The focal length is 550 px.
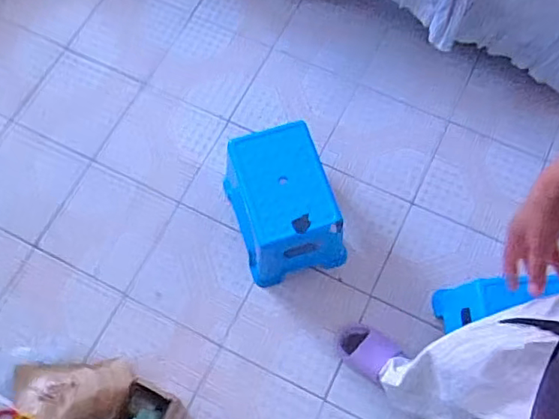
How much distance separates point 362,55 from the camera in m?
1.596

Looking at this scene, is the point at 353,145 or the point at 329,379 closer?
the point at 329,379

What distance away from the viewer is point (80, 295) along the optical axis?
1.434m

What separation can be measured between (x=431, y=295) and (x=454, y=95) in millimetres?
568

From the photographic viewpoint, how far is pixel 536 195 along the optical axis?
59.7 centimetres

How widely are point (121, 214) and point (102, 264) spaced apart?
0.149m

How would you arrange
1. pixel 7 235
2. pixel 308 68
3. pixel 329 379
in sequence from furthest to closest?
1. pixel 308 68
2. pixel 7 235
3. pixel 329 379

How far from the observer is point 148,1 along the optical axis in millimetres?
1703

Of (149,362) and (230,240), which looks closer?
(149,362)

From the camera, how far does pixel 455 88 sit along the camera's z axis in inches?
61.16

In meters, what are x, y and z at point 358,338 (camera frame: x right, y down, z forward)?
(0.201, 0.329, 1.386)

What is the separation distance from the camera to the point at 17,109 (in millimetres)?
1581

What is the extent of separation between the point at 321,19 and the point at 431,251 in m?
0.743

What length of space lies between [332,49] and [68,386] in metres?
1.146

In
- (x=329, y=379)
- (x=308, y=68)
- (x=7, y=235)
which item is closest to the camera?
(x=329, y=379)

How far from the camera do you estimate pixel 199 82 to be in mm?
1643

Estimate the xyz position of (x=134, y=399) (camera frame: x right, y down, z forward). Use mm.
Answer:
(-328, 430, 1219)

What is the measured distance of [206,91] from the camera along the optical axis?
5.379ft

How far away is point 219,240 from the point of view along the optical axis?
4.876 feet

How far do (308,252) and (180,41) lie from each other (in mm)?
782

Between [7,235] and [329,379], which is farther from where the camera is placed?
[7,235]

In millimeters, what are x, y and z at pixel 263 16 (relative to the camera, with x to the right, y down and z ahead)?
(-49, -592, 1703)

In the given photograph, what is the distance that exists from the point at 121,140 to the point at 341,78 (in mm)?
666
